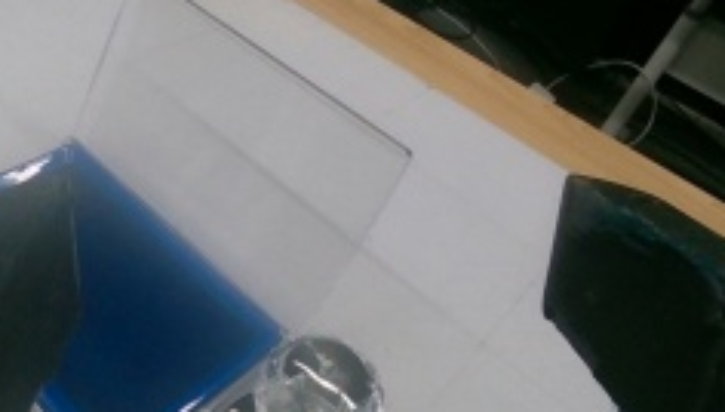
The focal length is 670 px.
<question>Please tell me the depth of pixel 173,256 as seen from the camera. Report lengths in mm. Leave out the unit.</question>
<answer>258</answer>
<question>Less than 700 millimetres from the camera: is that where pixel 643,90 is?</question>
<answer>no</answer>
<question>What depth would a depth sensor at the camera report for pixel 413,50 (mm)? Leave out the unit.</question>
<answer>499</answer>
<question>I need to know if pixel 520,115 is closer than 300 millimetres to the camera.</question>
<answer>no</answer>
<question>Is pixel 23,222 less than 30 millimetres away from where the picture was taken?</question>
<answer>no</answer>
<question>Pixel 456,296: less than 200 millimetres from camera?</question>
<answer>no</answer>
